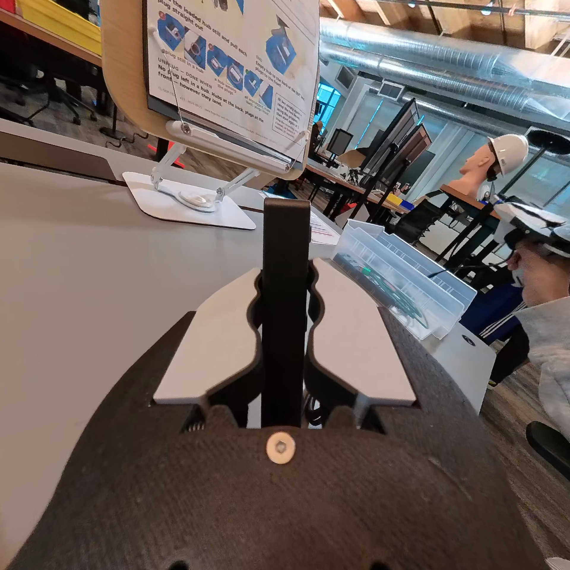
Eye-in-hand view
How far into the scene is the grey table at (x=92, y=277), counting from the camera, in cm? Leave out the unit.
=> 24.0
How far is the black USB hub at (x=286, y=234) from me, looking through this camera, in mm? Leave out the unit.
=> 110
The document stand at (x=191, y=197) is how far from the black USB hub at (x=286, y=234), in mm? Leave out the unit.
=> 425
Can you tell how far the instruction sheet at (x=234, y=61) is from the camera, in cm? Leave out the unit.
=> 32.7
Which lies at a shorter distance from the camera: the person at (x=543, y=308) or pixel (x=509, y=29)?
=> person at (x=543, y=308)
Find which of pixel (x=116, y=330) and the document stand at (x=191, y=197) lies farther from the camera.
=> document stand at (x=191, y=197)
